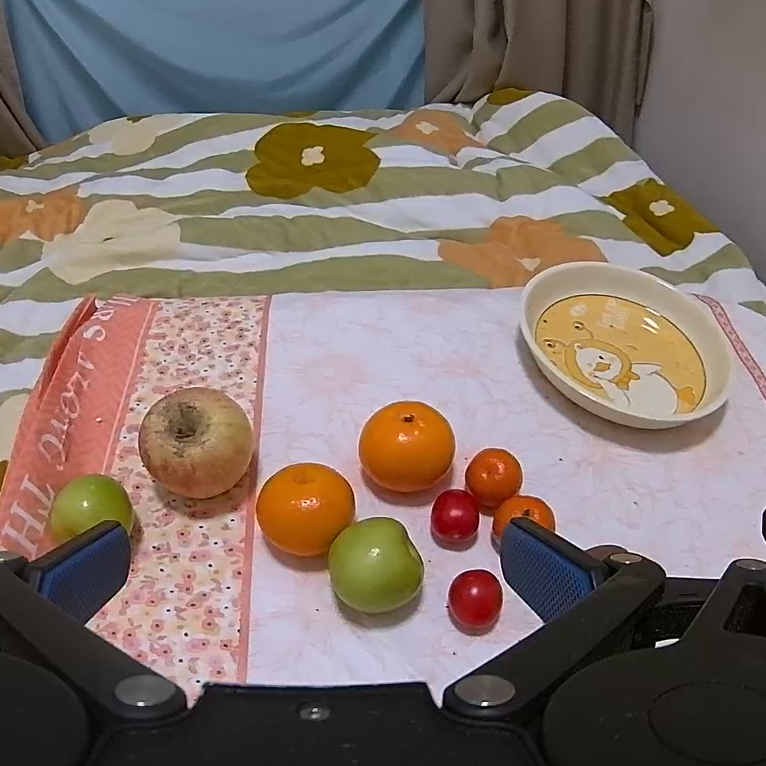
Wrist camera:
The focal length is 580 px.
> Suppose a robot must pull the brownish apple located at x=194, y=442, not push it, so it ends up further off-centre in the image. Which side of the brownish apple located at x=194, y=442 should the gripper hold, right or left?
left
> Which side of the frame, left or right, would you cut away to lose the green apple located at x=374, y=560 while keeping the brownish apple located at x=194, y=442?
right
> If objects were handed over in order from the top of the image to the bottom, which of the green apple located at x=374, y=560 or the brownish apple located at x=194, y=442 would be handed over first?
the brownish apple
